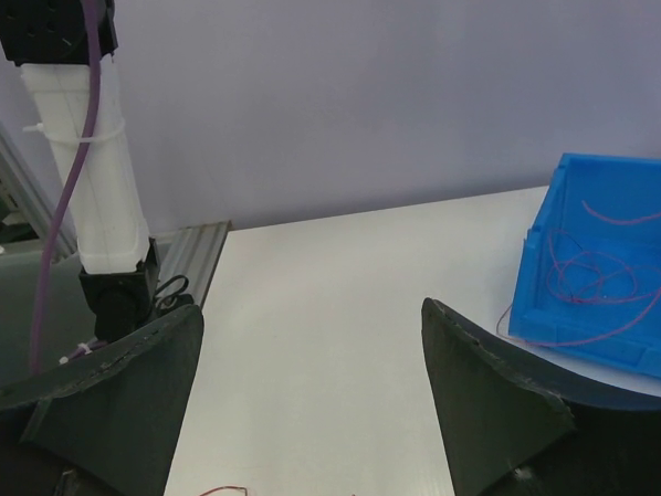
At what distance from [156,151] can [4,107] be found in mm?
212

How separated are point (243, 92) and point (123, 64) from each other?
16.8 cm

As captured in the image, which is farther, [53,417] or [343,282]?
[343,282]

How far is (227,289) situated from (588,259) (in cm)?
46.5

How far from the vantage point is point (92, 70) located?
327mm

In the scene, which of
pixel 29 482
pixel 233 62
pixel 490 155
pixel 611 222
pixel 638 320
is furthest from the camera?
pixel 490 155

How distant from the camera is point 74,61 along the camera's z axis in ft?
1.053

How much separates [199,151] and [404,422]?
0.500m

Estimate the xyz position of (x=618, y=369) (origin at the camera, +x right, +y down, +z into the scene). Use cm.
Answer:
(26.9, 11.4, 40.4)

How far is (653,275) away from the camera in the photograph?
48.9cm

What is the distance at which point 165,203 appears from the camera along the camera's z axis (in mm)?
735

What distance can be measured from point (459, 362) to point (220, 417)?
388 millimetres

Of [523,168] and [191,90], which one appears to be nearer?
[191,90]

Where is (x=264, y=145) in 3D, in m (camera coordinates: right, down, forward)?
(-0.101, -0.158, 0.674)

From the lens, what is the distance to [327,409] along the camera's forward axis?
0.425 metres

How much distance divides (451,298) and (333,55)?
0.362 m

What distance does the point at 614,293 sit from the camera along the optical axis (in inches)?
18.83

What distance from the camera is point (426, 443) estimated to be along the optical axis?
38.0 cm

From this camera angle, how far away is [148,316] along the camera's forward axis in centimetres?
47.6

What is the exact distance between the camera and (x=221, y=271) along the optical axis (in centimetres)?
64.4

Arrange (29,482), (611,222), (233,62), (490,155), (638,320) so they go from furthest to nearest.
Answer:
(490,155)
(233,62)
(611,222)
(638,320)
(29,482)

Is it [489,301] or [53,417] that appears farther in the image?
[489,301]

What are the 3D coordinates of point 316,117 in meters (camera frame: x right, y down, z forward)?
(-0.021, -0.193, 0.648)
